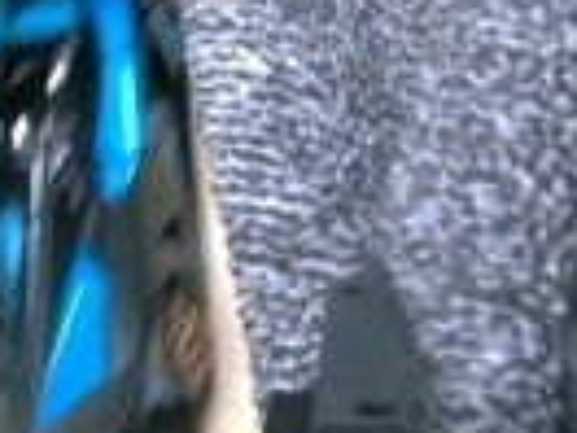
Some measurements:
The spot at (50, 80) — depth?
(A) 50 mm
(B) 356 mm
(C) 185 mm
(D) 96 mm
C
Now determine: the spot at (369, 129) or the spot at (6, 273), which is farther from the camera?
(A) the spot at (369, 129)
(B) the spot at (6, 273)
B
camera to the spot at (570, 203) distance pls
(A) 169 mm
(B) 83 mm
B
